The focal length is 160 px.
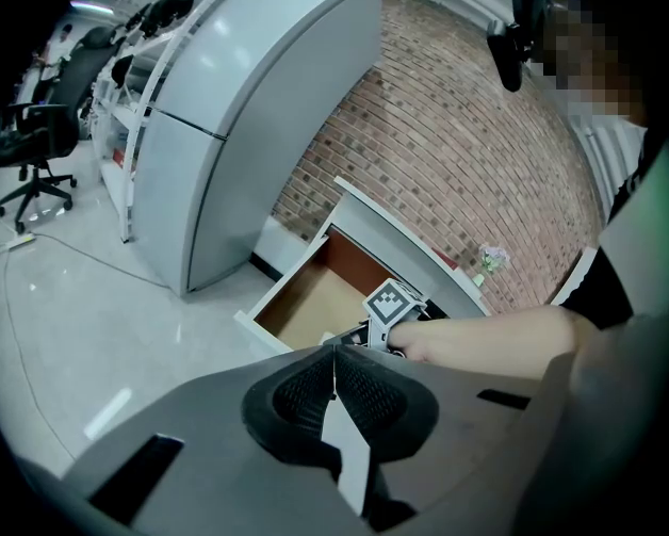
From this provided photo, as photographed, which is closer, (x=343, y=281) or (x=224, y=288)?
(x=343, y=281)

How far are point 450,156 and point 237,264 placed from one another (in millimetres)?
1501

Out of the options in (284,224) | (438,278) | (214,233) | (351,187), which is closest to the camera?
(351,187)

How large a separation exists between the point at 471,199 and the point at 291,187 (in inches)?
44.51

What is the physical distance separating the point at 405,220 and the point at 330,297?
72.7 centimetres

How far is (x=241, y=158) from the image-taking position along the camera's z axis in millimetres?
465

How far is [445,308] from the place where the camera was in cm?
39.1

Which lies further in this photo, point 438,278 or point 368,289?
point 368,289

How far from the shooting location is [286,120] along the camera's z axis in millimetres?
500

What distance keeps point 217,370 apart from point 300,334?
20.47 inches

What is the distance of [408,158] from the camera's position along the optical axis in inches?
30.49

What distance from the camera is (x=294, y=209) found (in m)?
1.00

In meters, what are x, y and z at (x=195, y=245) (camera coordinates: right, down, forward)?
(-0.555, -0.090, 0.527)

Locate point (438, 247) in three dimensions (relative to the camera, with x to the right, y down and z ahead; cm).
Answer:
(65.7, -12.9, 92.1)

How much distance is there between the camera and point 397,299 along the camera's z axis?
0.716 feet

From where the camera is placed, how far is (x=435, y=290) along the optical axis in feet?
1.25

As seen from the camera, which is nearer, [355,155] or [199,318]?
[199,318]

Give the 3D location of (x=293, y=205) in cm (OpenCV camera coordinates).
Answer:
(-26.6, -40.9, 99.4)

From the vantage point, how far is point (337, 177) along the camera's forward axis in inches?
12.00

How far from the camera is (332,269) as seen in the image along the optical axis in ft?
1.65

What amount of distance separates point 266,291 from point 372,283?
816mm

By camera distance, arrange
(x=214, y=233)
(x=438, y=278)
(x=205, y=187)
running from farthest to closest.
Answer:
1. (x=214, y=233)
2. (x=205, y=187)
3. (x=438, y=278)
